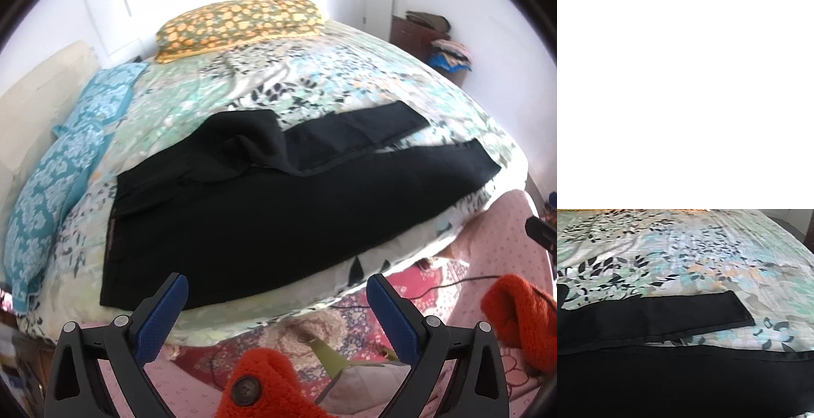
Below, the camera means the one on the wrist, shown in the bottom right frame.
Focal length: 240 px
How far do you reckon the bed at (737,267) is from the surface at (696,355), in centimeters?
About 40 centimeters.
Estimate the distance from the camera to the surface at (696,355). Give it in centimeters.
About 42 centimeters.
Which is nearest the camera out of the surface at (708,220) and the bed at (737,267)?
The bed at (737,267).
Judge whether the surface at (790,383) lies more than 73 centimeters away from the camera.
No.
